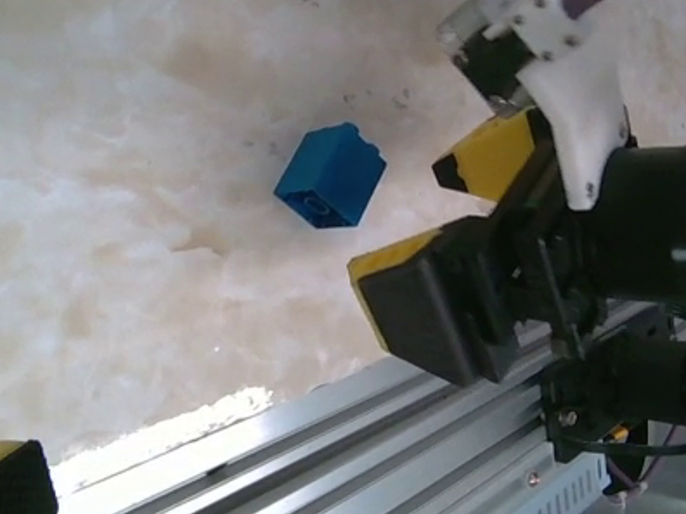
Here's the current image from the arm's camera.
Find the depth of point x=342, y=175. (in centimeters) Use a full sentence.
The distance from the camera to point x=342, y=175 is 31.8 cm.
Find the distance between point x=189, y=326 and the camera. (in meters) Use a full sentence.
Relative to the camera, point x=189, y=326 sits at a depth of 0.303 m.
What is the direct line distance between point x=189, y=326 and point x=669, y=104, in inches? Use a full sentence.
The vector from point x=189, y=326 to point x=669, y=104 has a length of 20.3 in.
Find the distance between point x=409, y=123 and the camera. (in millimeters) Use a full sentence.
In this image, the depth of point x=409, y=123 is roughly 392 mm.
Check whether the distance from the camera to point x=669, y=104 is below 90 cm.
yes
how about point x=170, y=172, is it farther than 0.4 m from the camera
no
